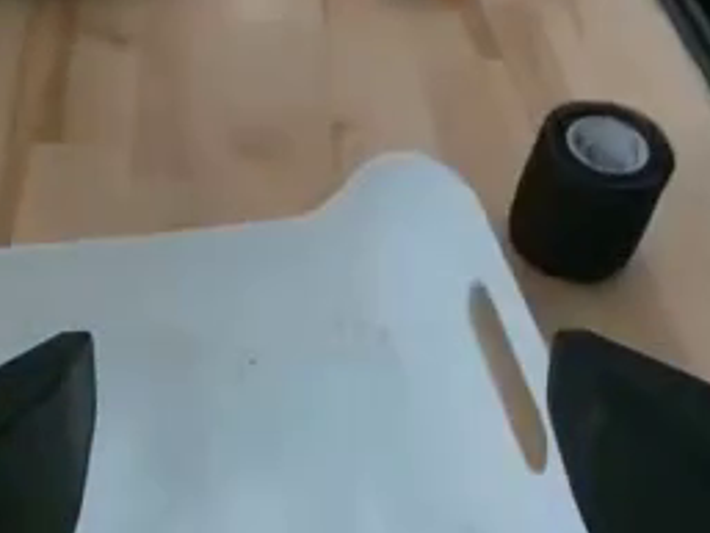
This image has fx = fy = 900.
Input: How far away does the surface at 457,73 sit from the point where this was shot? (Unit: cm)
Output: 43.5 cm
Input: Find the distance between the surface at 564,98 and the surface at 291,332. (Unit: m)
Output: 0.196 m
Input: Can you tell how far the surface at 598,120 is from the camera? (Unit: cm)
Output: 34.3 cm
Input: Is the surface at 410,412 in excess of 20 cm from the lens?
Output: Yes
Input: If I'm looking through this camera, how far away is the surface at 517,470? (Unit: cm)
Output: 25.1 cm
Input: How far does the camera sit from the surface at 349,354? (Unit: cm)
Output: 32.0 cm
